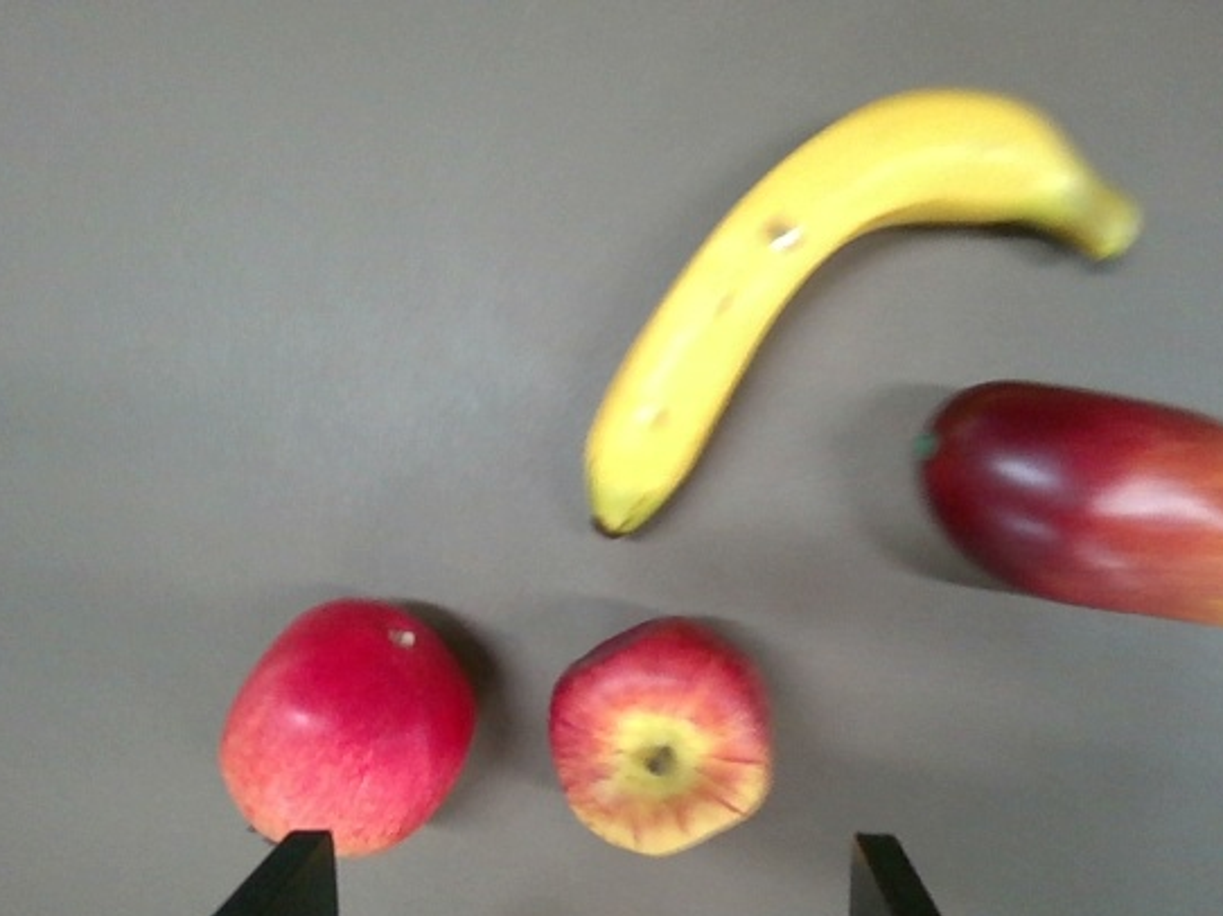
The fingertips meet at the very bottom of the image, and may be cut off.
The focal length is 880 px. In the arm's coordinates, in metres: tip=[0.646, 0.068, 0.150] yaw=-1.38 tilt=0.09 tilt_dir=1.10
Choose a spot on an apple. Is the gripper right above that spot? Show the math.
Apple: at (348, 734)
Going straight down, the gripper lands at: (634, 760)
Gap right in the image ≈ -0.081 m
Gap up in the image ≈ 0.008 m
Image right, in the arm's axes = (cos(yaw), sin(yaw)) = (cos(-1.38), sin(-1.38)) = (0.190, -0.982)
Image up, in the arm's axes = (-sin(yaw), cos(yaw)) = (0.982, 0.190)
Move = gap right × image right + gap up × image up = -0.081 × (0.190, -0.982) + 0.008 × (0.982, 0.190) = (-0.008, 0.081) m
New position = tip + move = (0.646, 0.068) + (-0.008, 0.081) = (0.638, 0.149) m
Length of the move = √((-0.008)² + 0.081²) = 0.081 m
Lined up (within 0.02 m)? 0.081 ≥ 0.02, so no
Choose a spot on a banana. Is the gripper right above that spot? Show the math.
Banana: at (944, 156)
Going straight down, the gripper lands at: (634, 760)
Gap right in the image ≈ 0.093 m
Gap up in the image ≈ 0.176 m
Image right, in the arm's axes = (cos(yaw), sin(yaw)) = (cos(-1.38), sin(-1.38)) = (0.190, -0.982)
Image up, in the arm's axes = (-sin(yaw), cos(yaw)) = (0.982, 0.190)
Move = gap right × image right + gap up × image up = 0.093 × (0.190, -0.982) + 0.176 × (0.982, 0.190) = (0.191, -0.058) m
New position = tip + move = (0.646, 0.068) + (0.191, -0.058) = (0.837, 0.010) m
Length of the move = √(0.191² + (-0.058)²) = 0.200 m
Lined up (within 0.02 m)? 0.200 ≥ 0.02, so no
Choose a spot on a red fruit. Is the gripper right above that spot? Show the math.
Red fruit: at (1104, 501)
Going straight down, the gripper lands at: (634, 760)
Gap right in the image ≈ 0.131 m
Gap up in the image ≈ 0.071 m
Image right, in the arm's axes = (cos(yaw), sin(yaw)) = (cos(-1.38), sin(-1.38)) = (0.190, -0.982)
Image up, in the arm's axes = (-sin(yaw), cos(yaw)) = (0.982, 0.190)
Move = gap right × image right + gap up × image up = 0.131 × (0.190, -0.982) + 0.071 × (0.982, 0.190) = (0.095, -0.115) m
New position = tip + move = (0.646, 0.068) + (0.095, -0.115) = (0.741, -0.047) m
Length of the move = √(0.095² + (-0.115)²) = 0.149 m
Lined up (within 0.02 m)? 0.149 ≥ 0.02, so no
